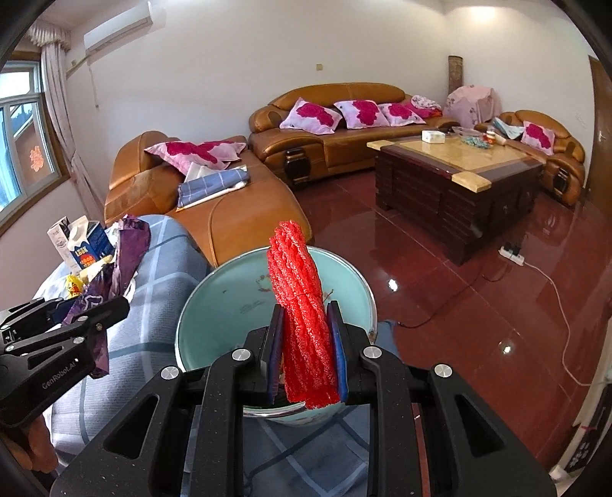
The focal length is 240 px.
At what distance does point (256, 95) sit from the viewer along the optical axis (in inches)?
82.79

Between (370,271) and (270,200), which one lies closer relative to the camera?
(270,200)

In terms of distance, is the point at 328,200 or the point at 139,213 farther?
the point at 328,200

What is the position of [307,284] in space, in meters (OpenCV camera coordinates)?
(0.002, 0.017, 0.120)

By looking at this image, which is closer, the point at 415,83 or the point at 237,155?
the point at 237,155

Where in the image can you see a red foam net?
(302, 306)

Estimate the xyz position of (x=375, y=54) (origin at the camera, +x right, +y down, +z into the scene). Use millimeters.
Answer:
(948, -2568, 2172)

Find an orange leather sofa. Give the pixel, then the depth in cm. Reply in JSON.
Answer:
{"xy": [237, 214], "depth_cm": 89.1}

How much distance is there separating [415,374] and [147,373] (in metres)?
0.239

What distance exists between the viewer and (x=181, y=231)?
1.225ft

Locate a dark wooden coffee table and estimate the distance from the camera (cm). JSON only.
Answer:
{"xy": [459, 184], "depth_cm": 81.0}

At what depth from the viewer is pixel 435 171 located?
88.7 centimetres

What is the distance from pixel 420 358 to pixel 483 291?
0.460m

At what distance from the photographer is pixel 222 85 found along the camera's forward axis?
1921 millimetres

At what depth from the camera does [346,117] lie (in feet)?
6.578

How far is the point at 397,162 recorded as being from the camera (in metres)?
1.146

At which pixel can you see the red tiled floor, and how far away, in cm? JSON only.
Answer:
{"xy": [478, 306], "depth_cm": 78.1}

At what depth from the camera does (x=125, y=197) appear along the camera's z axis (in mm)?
964

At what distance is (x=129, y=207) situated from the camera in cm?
96.8

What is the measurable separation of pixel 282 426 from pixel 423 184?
1137mm

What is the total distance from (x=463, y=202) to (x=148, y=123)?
274.3 cm
